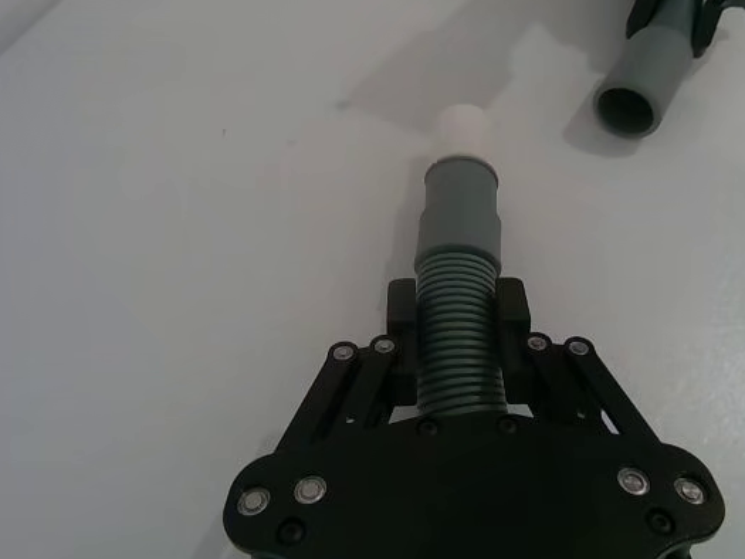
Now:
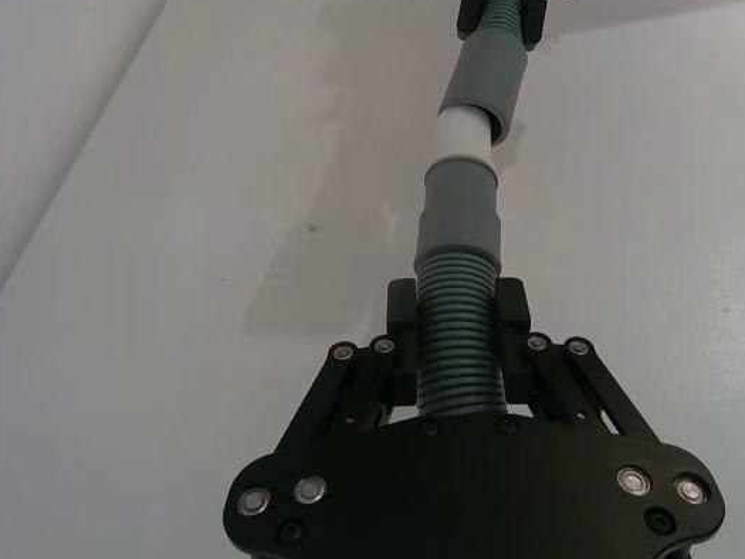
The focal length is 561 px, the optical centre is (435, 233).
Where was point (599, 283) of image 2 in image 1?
[682, 236]
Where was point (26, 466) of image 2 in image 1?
out of view
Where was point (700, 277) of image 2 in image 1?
out of view
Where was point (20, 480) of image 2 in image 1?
out of view
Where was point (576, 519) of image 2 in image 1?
on the gripper
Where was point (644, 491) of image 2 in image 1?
on the gripper
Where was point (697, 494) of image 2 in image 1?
on the gripper
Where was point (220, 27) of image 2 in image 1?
out of view
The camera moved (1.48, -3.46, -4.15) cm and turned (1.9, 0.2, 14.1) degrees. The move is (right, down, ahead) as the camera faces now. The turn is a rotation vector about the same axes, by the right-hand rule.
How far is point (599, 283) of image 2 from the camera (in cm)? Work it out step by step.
Match in image 1: (682, 236)
Lens distortion: small
Without the rotation = (682, 236) rotated by (-1.9, -0.2, -14.1) degrees = (675, 195)
Parallax in y = 195 - 283 = -88 px
Pixels from centre = 195 - 233 = -38 px
Depth = (focal length * move down - pixels from centre * move ahead) / parallax = (561 * (-3.46) - (-38) * (-4.15)) / (-88) = (-1941.06 - 157.7) / (-88) = -2098.76 / (-88) = 23.8 cm
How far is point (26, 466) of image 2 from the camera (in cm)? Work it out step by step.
Match in image 1: out of view, so can't triangulate
Depth by eye ≈ 18.8 cm
